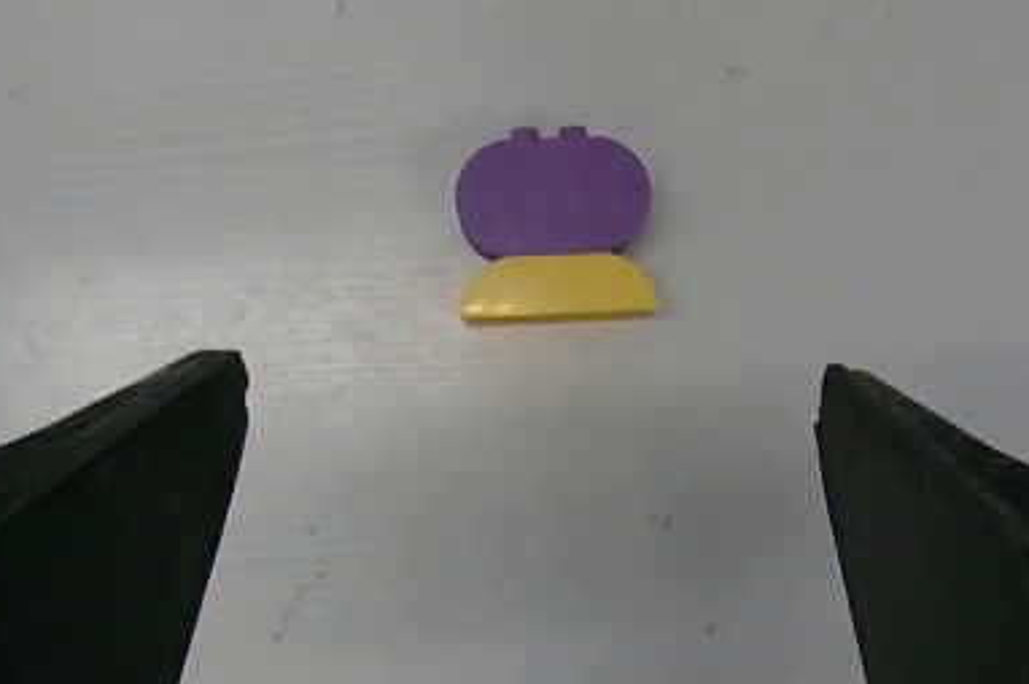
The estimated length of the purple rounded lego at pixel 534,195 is 6.2 cm.
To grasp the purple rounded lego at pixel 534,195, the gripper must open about 3.7 cm.
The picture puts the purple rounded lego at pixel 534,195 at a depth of 34.1 cm.
